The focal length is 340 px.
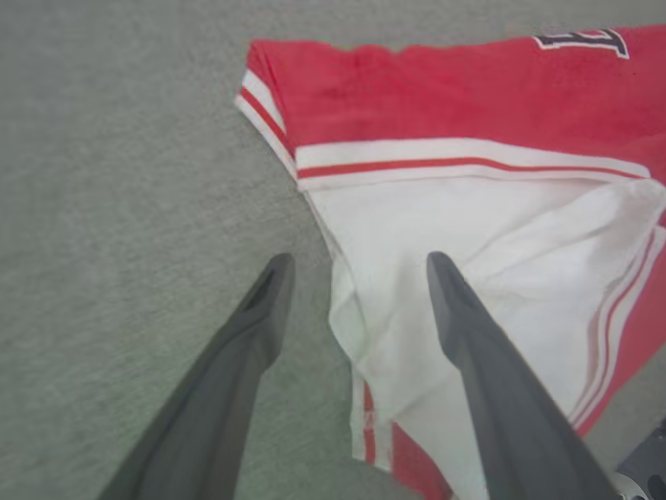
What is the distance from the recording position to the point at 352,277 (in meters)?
0.136

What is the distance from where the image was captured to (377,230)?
143 millimetres

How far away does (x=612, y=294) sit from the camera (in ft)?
0.461

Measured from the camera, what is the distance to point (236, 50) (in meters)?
0.160

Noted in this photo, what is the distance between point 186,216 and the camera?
0.458ft

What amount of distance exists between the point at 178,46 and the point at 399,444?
19.4 cm

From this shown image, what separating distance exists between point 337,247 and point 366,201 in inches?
0.96

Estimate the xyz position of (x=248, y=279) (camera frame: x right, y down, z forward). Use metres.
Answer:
(-0.032, 0.011, 0.136)

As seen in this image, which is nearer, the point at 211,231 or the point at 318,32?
the point at 211,231

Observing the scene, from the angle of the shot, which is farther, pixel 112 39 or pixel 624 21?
pixel 624 21

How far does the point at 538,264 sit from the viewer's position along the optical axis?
0.140m

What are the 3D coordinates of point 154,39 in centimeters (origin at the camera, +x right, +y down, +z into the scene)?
(-8.2, -9.6, 16.0)

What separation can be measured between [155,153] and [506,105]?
162 millimetres

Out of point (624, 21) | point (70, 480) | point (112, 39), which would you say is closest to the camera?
point (70, 480)

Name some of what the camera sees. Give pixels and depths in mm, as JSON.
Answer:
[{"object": "sleeve", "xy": [486, 264], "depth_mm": 140}, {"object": "t-shirt", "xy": [458, 104], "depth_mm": 155}]

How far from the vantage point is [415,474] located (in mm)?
124

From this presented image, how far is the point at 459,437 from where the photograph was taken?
0.421 feet

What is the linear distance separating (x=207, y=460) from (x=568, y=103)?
21.1 cm
